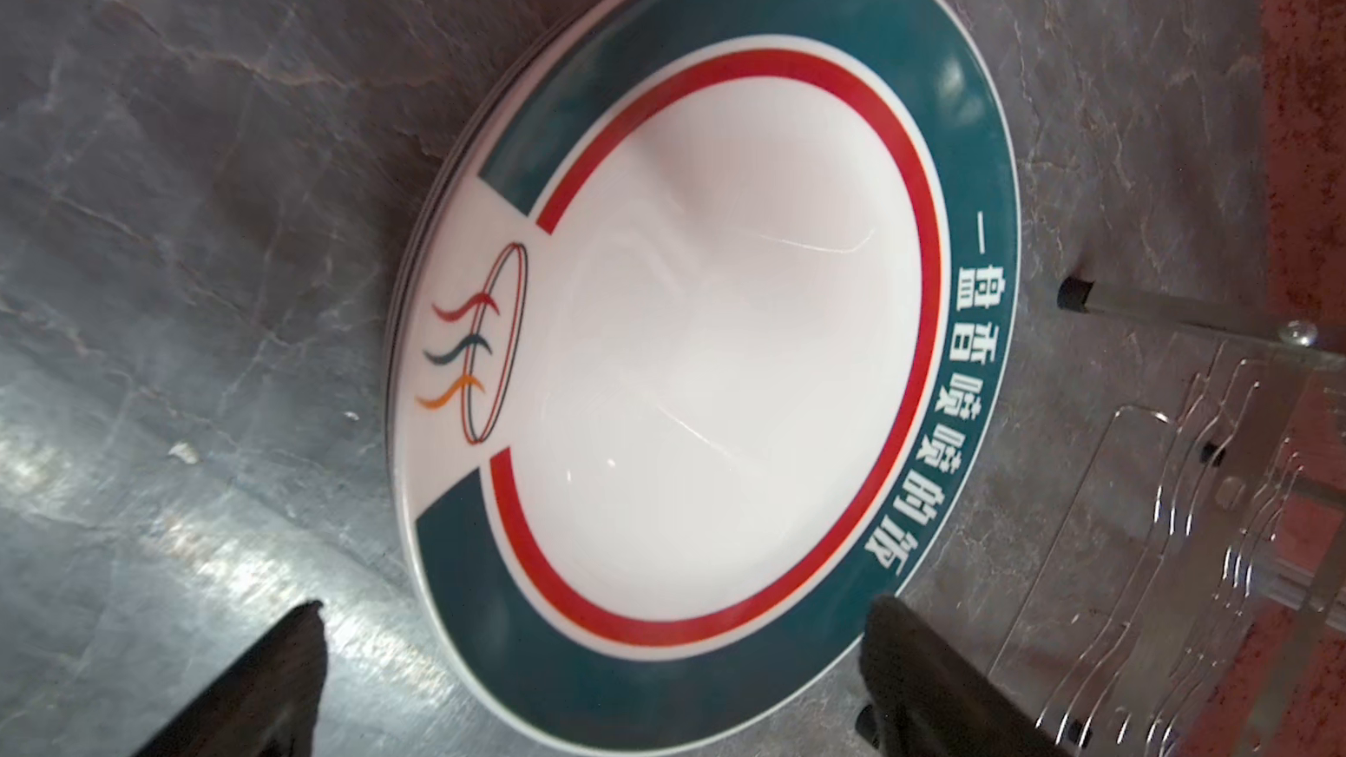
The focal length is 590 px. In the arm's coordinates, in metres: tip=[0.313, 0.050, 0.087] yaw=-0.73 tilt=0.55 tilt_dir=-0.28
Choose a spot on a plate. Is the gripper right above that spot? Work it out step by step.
Plate: pixel (702, 321)
Going straight down, the gripper lands at: (505, 496)
Offset right in the image ≈ 0.059 m
Offset up in the image ≈ 0.029 m
Image right, in the arm's axes = (cos(yaw), sin(yaw)) = (cos(-0.73), sin(-0.73)) = (0.745, -0.667)
Image up, in the arm's axes = (-sin(yaw), cos(yaw)) = (0.667, 0.745)
Move = offset right × image right + offset up × image up = 0.059 × (0.745, -0.667) + 0.029 × (0.667, 0.745) = (0.063, -0.018) m
New position = tip + move = (0.313, 0.050) + (0.063, -0.018) = (0.376, 0.032) m
Distance to move = √(0.063² + (-0.018)²) = 0.066 m
Lined up (within 0.02 m)? 0.066 ≥ 0.02, so no
